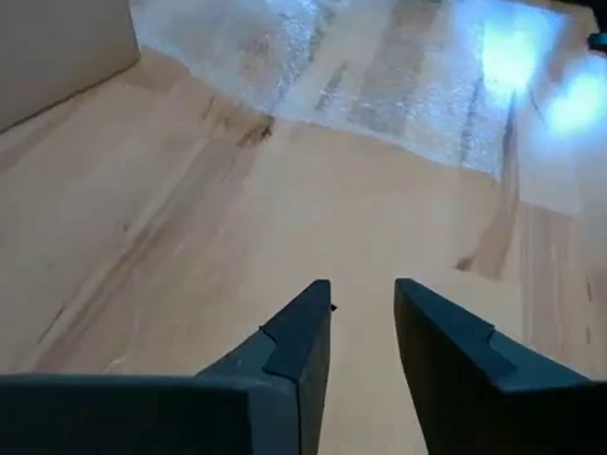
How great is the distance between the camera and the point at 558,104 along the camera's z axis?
0.36 m

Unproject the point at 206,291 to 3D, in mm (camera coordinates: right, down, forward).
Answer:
(-49, 33, 210)

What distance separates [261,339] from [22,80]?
10.12 inches

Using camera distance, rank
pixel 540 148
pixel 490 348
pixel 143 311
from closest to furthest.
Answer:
pixel 490 348, pixel 143 311, pixel 540 148

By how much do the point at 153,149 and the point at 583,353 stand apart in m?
0.28

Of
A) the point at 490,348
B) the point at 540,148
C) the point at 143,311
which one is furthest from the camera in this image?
the point at 540,148

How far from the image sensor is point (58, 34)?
250 mm

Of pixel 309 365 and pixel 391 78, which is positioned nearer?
pixel 309 365

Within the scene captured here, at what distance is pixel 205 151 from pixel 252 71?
105 millimetres

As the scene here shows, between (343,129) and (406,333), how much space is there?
23.0 centimetres

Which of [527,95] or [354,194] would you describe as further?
[527,95]

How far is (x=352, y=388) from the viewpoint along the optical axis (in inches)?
7.37

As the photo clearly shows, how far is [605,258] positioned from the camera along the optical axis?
0.842 feet

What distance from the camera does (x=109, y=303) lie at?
0.652 ft

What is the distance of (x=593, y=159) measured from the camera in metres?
0.32

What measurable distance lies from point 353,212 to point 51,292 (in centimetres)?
16.8

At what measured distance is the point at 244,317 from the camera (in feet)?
0.67

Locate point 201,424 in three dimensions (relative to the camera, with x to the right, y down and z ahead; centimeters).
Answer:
(-0.9, 1.7, 3.6)

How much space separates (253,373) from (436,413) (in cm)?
4.0

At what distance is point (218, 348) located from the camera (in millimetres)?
192

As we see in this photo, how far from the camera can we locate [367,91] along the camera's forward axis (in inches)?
13.43

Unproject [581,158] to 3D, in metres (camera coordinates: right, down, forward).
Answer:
(0.221, -0.055, 0.317)

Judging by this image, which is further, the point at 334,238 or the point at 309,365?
the point at 334,238
